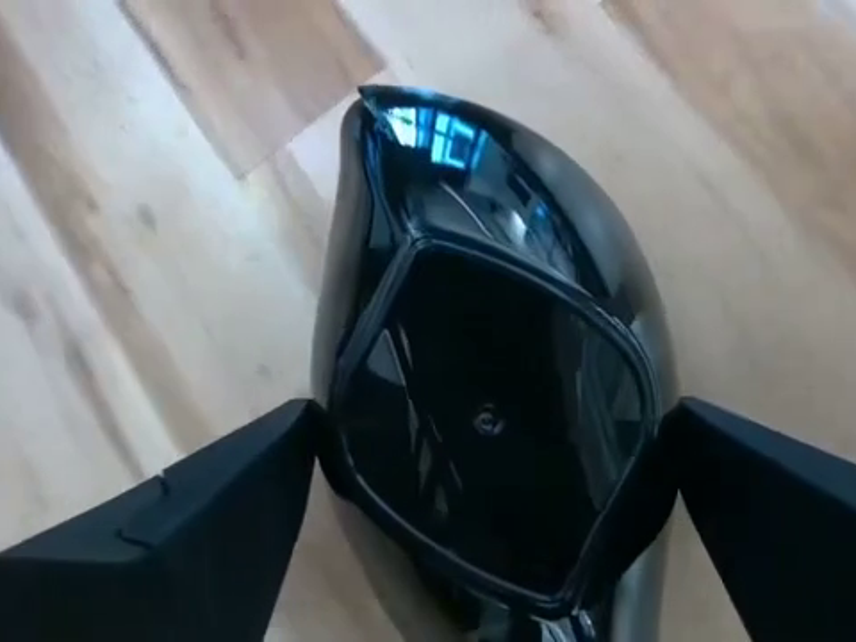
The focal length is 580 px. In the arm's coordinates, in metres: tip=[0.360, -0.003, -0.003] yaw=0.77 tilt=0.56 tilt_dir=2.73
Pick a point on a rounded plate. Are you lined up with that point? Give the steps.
Rounded plate: pixel (487, 339)
Going straight down, the gripper lands at: (501, 419)
Offset right in the picture ≈ 0.001 m
Offset up in the picture ≈ 0.013 m
Picture right, in the arm's axes = (cos(yaw), sin(yaw)) = (cos(0.77), sin(0.77)) = (0.718, 0.696)
Picture up, in the arm's axes = (-sin(yaw), cos(yaw)) = (-0.696, 0.718)
Move = offset right × picture right + offset up × picture up = 0.001 × (0.718, 0.696) + 0.013 × (-0.696, 0.718) = (-0.008, 0.010) m
New position = tip + move = (0.360, -0.003) + (-0.008, 0.010) = (0.352, 0.007) m
Distance to move = √((-0.008)² + 0.010²) = 0.013 m
Lined up (within 0.02 m)? 0.013 < 0.02, so yes
